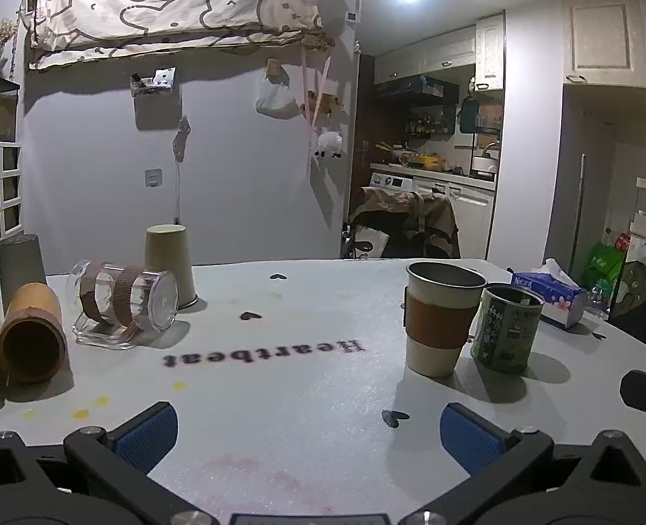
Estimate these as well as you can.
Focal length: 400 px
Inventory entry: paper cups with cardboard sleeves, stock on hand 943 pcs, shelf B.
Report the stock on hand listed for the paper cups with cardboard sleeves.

943 pcs

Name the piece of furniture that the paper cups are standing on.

A white table.

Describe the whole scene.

A white table with printed lettering and small dark heart shapes holds several cups, some upright and some lying on their sides, along with a tissue box. Two black gripper fingers with blue pads reach in from the bottom edge. Behind the table are a pale wall with a patterned curtain and a kitchen area with white cabinets.

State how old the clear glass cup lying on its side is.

Can't tell from the photo.

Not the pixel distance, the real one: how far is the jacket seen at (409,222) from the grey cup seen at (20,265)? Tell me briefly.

Around 127.8 cm, point to point.

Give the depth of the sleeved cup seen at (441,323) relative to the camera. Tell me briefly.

36.4 cm.

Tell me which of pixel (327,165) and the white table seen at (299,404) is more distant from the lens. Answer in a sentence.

Pixel (327,165) is deeper.

